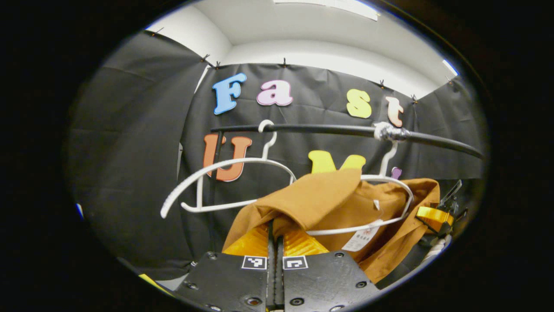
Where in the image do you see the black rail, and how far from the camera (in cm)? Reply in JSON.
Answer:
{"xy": [321, 129], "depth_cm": 21.6}

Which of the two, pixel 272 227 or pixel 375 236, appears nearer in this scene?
pixel 272 227

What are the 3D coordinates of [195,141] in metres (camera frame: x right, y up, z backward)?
(-0.483, 0.099, -0.721)

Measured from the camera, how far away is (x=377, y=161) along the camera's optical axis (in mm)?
653

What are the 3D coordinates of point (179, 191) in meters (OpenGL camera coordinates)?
(-0.117, -0.047, -0.131)

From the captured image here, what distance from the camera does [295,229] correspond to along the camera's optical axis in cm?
11.0

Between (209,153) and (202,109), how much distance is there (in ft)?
1.059

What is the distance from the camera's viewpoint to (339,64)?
0.797m

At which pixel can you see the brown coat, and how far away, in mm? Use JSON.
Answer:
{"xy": [334, 203], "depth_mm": 117}

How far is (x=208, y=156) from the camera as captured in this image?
722mm

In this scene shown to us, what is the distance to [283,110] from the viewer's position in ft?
2.417

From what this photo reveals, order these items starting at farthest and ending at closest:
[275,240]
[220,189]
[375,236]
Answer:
[220,189]
[375,236]
[275,240]

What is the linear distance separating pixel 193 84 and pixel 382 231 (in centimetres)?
115.9

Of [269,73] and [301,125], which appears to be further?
[269,73]

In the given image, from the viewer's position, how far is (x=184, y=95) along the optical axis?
649 mm

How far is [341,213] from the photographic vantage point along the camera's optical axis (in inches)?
6.17

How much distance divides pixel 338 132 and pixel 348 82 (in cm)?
84.3

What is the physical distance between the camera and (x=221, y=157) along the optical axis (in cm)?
72.4

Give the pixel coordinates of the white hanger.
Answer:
(384,167)

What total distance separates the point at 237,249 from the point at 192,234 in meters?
0.864
